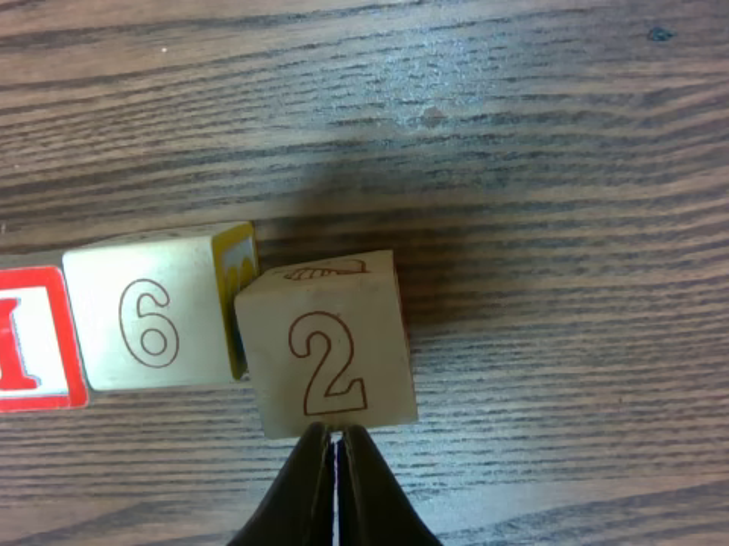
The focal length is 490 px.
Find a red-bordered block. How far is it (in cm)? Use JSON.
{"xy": [0, 308], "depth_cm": 9.7}
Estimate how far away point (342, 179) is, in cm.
11.5
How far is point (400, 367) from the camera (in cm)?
8.8
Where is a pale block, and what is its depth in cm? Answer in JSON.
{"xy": [318, 310], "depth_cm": 8.9}
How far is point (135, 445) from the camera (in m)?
0.134
